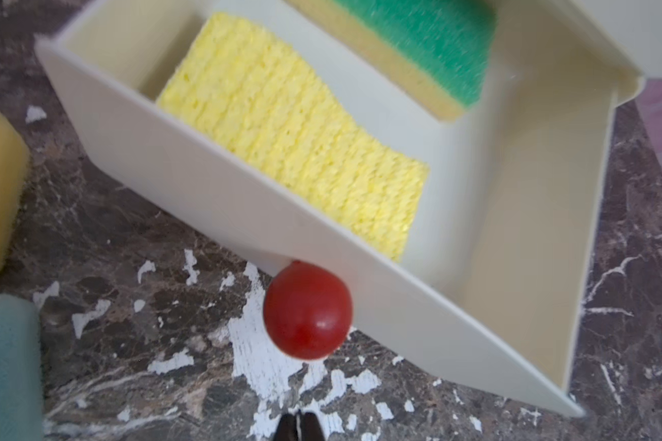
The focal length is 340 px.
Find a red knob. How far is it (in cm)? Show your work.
Position in the image: (308, 315)
Edges: (266, 292), (348, 333)
Apparent size = sqrt((348 - 266)^2 + (333 - 292)^2) = 92 px
Actual size ≈ 2.9 cm
Depth = focal length * actual size / apparent size = 340 * 2.9 / 92 = 10.7 cm
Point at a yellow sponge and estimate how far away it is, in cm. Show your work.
Position in the image: (297, 154)
Edges: (188, 52), (417, 203)
Apparent size = sqrt((417 - 188)^2 + (203 - 52)^2) = 274 px
Actual size ≈ 10.9 cm
Depth = focal length * actual size / apparent size = 340 * 10.9 / 274 = 13.5 cm
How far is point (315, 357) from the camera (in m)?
0.11
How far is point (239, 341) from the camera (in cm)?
20.4
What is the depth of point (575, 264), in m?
0.14
